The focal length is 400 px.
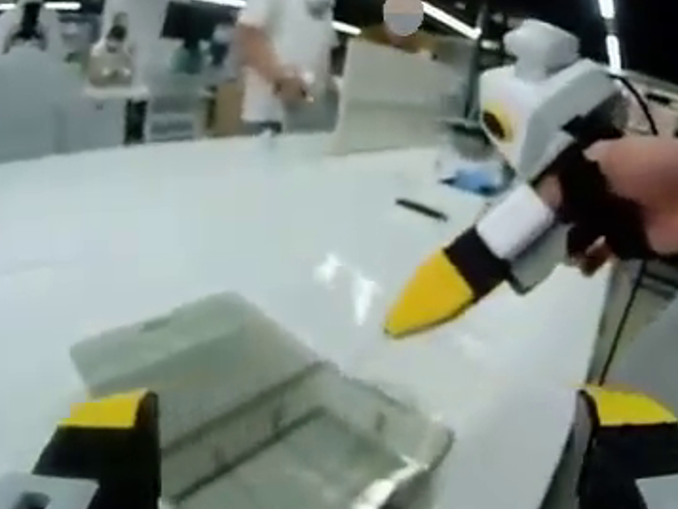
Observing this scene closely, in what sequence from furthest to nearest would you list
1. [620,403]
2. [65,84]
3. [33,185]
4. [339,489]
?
[65,84] → [33,185] → [339,489] → [620,403]

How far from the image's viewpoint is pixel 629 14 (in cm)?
307.9

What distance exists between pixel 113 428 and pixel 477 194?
104.5 cm

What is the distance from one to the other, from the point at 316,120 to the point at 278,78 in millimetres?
305

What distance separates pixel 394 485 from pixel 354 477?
28mm

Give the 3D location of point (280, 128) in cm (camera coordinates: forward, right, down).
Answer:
(157.9, -24.4, -51.0)

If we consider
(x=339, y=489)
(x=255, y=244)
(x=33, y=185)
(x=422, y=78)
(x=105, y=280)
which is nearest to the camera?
(x=339, y=489)

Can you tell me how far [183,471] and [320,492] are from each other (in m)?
0.090

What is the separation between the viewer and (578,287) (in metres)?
0.567

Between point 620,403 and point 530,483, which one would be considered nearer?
point 620,403

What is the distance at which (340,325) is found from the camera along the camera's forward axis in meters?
0.422

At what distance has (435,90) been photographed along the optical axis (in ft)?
4.978

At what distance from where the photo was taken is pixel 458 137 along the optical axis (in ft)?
5.828

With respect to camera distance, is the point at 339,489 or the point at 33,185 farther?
the point at 33,185

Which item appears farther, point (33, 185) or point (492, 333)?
point (33, 185)

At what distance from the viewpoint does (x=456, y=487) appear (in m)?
0.248

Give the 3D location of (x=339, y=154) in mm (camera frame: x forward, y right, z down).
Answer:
(1212, -1, -304)

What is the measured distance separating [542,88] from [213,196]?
64.7 centimetres

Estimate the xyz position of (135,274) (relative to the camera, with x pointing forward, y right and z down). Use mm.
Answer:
(445, -246, 28)

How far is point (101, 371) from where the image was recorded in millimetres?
251

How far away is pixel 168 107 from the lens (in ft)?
8.976

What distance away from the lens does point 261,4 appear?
1.318 metres

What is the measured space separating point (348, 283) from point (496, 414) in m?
0.248
